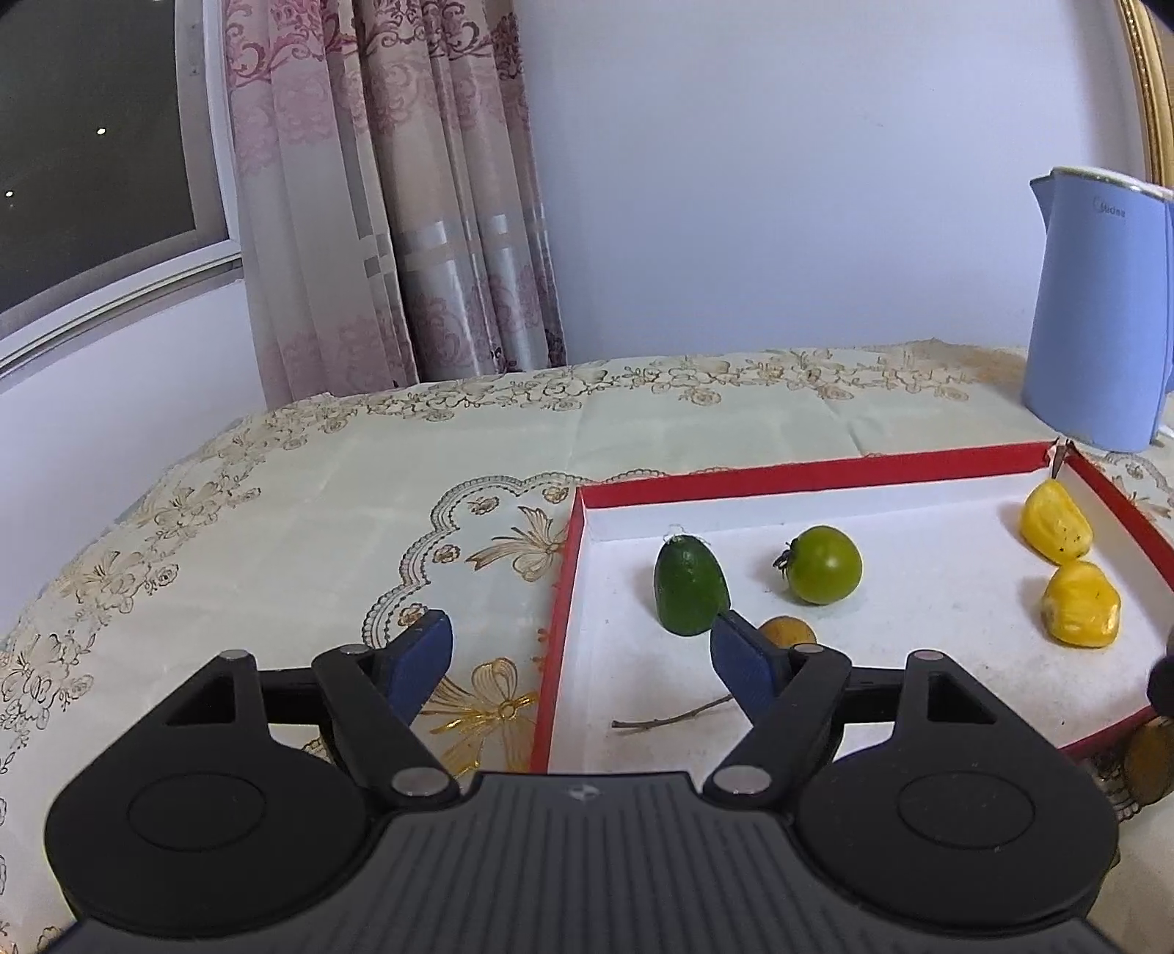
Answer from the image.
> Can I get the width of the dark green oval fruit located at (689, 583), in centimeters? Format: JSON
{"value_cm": 3.1}
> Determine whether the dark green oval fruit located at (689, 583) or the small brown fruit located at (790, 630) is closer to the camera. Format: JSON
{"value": "small brown fruit"}
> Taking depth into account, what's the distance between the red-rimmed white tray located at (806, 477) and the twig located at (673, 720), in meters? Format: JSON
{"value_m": 0.155}
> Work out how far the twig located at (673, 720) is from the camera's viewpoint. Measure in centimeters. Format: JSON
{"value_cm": 19.6}
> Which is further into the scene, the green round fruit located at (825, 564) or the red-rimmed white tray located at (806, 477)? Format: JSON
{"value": "red-rimmed white tray"}
